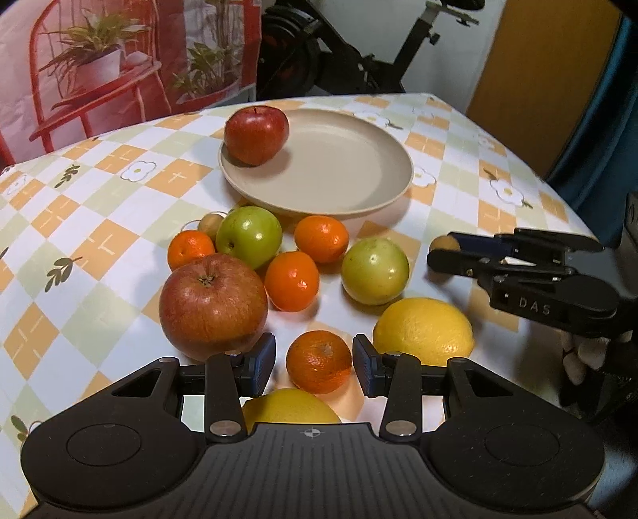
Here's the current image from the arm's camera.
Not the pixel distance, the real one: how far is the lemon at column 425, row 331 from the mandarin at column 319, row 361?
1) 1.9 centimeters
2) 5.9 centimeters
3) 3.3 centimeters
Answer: 2
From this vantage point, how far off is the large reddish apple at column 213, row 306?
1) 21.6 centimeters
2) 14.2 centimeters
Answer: 2
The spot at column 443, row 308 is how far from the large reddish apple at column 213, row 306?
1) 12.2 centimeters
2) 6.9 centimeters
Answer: 1
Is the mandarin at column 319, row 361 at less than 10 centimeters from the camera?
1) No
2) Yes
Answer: 1
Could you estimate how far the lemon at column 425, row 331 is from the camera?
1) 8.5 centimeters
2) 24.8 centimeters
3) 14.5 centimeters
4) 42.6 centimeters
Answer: 3
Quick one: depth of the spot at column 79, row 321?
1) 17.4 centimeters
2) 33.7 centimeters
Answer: 1
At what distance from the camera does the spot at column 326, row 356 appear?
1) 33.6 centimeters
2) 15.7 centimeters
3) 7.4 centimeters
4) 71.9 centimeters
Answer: 2
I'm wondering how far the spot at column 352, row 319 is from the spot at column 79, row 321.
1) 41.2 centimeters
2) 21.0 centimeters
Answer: 2
